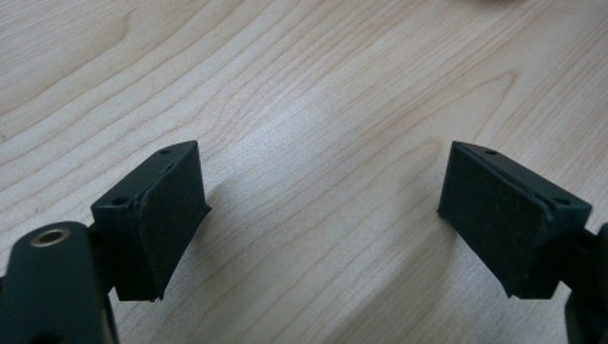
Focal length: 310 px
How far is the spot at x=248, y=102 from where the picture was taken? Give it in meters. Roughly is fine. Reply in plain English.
The spot at x=248, y=102 appears at a camera distance of 0.12m.

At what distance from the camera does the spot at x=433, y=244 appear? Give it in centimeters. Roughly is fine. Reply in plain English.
The depth of the spot at x=433, y=244 is 10cm.

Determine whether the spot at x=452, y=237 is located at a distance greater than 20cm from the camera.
no

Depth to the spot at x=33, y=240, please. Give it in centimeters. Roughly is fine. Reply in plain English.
The spot at x=33, y=240 has a depth from the camera of 6cm.

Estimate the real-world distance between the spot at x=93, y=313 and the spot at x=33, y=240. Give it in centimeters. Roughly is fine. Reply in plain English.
Going straight from the spot at x=93, y=313 to the spot at x=33, y=240 covers 3cm.

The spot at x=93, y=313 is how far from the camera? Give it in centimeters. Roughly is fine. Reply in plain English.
The spot at x=93, y=313 sits 5cm from the camera.

